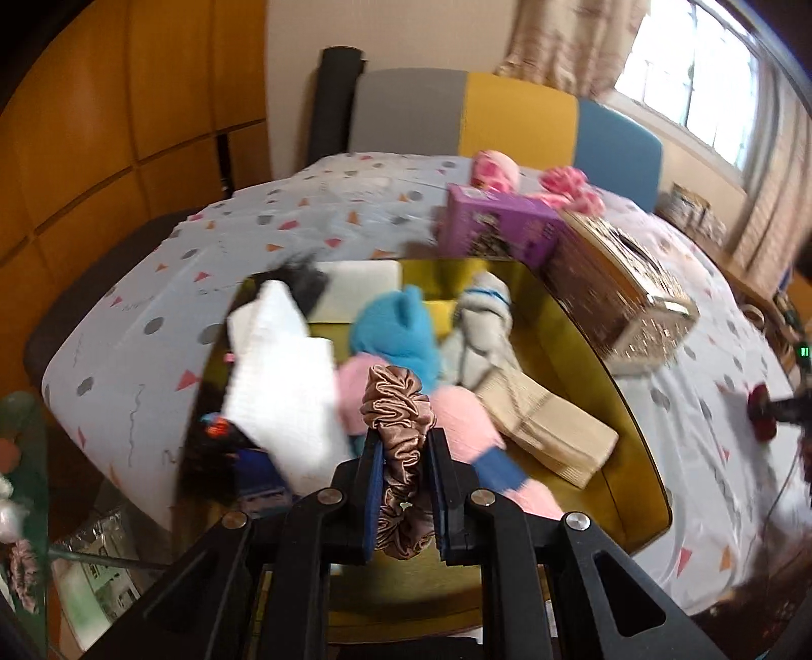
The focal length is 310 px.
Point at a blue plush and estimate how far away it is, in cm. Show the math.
Location: (393, 328)
Edges: (364, 308), (437, 349)
Apparent size = √((437 - 364)² + (349 - 308)²) = 84 px
Actual size ≈ 5.6 cm
Distance = focal length × actual size / apparent size = 310 × 5.6 / 84 = 20.7 cm
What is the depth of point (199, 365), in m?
0.252
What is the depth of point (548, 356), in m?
0.271
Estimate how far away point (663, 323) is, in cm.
20.7
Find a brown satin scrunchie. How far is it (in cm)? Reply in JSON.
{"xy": [396, 408], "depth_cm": 11.8}
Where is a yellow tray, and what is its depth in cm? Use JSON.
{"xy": [387, 599], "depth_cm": 13.8}
